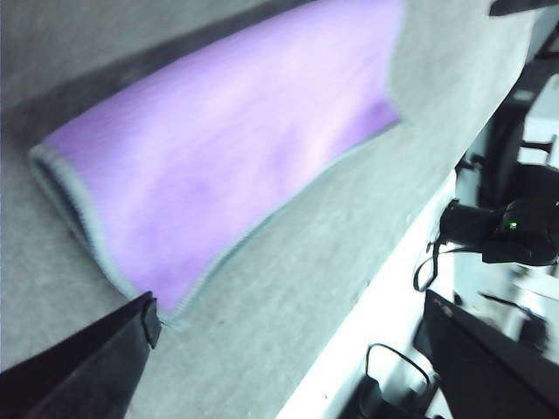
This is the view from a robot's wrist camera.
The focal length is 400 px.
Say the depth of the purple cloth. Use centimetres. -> 16.9 cm
